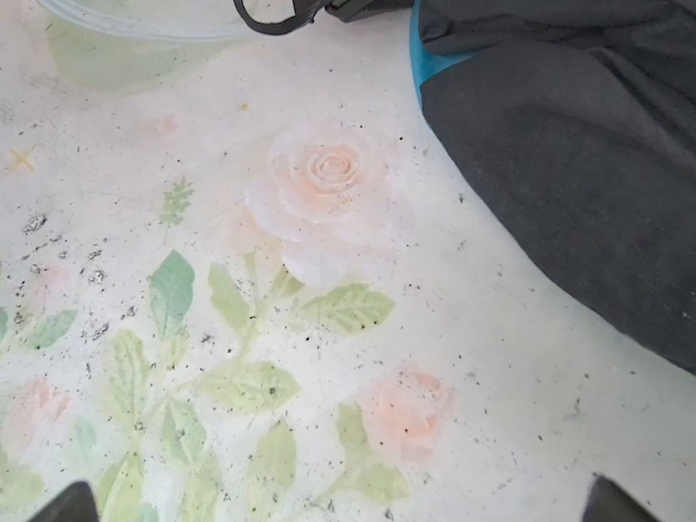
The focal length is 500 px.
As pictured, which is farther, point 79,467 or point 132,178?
point 132,178

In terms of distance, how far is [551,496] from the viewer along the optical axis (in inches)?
9.87

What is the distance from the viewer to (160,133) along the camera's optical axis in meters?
0.362

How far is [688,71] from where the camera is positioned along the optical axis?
0.216 metres

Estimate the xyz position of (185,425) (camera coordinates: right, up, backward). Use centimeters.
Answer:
(-9.2, -8.6, -28.6)

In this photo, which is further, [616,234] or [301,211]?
[301,211]

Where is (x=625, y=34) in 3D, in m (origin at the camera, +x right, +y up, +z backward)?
(0.136, 0.104, -0.238)

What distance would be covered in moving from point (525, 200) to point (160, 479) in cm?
24.7

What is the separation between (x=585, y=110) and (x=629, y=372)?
0.129 m

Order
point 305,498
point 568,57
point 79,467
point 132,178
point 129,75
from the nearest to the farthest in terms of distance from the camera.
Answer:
point 568,57, point 305,498, point 79,467, point 132,178, point 129,75

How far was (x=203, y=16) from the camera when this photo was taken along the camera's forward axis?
399 millimetres

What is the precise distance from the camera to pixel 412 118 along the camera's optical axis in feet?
1.103

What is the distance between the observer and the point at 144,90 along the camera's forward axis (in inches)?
14.96

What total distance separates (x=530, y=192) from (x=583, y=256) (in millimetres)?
42

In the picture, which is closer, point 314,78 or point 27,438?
point 27,438

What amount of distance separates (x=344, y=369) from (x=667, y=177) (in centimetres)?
18.5

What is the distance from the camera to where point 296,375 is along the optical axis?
0.942ft

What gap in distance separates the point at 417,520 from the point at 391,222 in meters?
0.153

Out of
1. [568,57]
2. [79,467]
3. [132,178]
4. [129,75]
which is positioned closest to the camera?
[568,57]

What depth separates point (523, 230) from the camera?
0.925 feet

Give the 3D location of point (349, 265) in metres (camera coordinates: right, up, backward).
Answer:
(0.001, -0.002, -0.305)

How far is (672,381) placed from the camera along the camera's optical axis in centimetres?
26.0

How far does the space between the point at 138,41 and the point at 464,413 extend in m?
0.366
